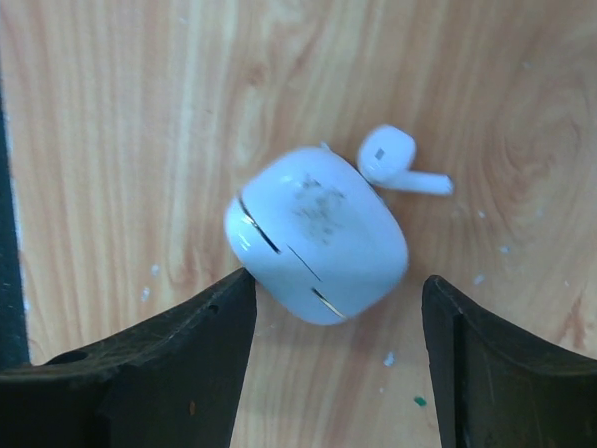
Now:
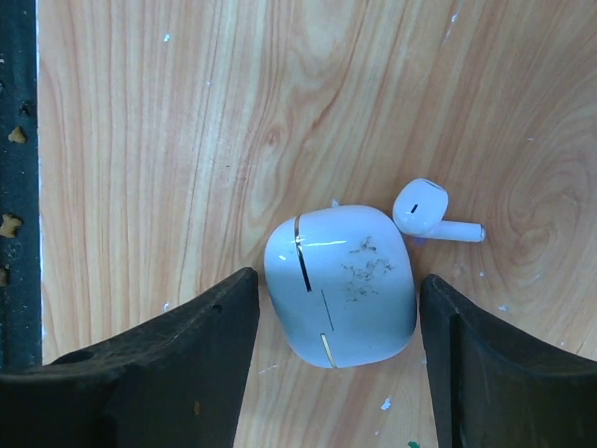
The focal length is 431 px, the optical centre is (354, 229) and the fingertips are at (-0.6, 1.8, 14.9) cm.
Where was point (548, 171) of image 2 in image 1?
[545, 99]
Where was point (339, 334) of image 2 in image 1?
[329, 283]
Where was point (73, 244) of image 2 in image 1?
[51, 207]
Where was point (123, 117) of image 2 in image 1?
[93, 63]
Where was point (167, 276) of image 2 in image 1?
[154, 236]
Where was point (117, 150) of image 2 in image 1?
[90, 100]
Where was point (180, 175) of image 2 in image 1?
[160, 125]
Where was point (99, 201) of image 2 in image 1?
[75, 158]
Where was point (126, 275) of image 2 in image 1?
[110, 238]
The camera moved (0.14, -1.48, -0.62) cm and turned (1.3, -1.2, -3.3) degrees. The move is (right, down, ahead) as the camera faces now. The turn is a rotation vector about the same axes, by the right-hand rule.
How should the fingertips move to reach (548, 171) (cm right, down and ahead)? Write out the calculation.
In image 1: (545, 99)
Lens distortion: small
Corrected for the turn = (545, 99) rotated by (-1.3, 1.2, 3.3) degrees = (562, 120)
Shift in y = 120 - 171 = -51 px
Pixels from centre = 120 - 229 = -109 px
Depth = (focal length * move down - pixels from centre * move ahead) / shift = (431 * (-1.48) - (-109) * (-0.62)) / (-51) = (-637.88 - 67.58) / (-51) = -705.46 / (-51) = 13.8 cm
Right of the camera = (x - centre x) * depth / focal length = (548 - 354) * 13.8 / 431 = 6.2 cm
Down from the camera = (y - centre y) * depth / focal length = (171 - 229) * 13.8 / 431 = -1.9 cm
From the fingertips = (right, down, depth) - fingertips = (6.2, -1.9, 13.8) - (-0.6, 1.8, 14.9) = (6.8, -3.7, -1.1) cm
Between the fingers? no
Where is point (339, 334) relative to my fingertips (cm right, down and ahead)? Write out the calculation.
In image 1: (329, 283)
Lens distortion: small
Corrected for the turn = (329, 283) rotated by (-1.3, 1.2, 3.3) degrees = (335, 292)
Shift in y = 292 - 334 = -42 px
Pixels from centre = 292 - 229 = 63 px
Depth = (focal length * move down - pixels from centre * move ahead) / shift = (431 * (-1.48) - 63 * (-0.62)) / (-42) = (-637.88 - (-39.06)) / (-42) = -598.82 / (-42) = 14.3 cm
Right of the camera = (x - centre x) * depth / focal length = (339 - 354) * 14.3 / 431 = -0.5 cm
Down from the camera = (y - centre y) * depth / focal length = (334 - 229) * 14.3 / 431 = 3.5 cm
From the fingertips = (right, down, depth) - fingertips = (-0.5, 3.5, 14.3) - (-0.6, 1.8, 14.9) = (0.1, 1.7, -0.6) cm
Between the fingers? yes
